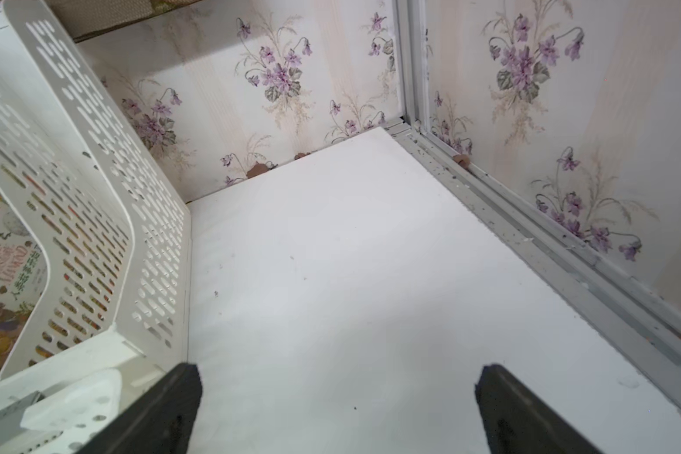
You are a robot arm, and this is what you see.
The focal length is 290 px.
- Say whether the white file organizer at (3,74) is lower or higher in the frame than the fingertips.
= higher
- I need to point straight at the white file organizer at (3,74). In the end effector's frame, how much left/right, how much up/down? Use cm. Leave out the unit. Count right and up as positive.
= (-34.3, 7.1)
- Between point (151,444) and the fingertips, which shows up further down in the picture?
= point (151,444)
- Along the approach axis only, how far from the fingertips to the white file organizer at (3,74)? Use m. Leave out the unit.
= 0.263
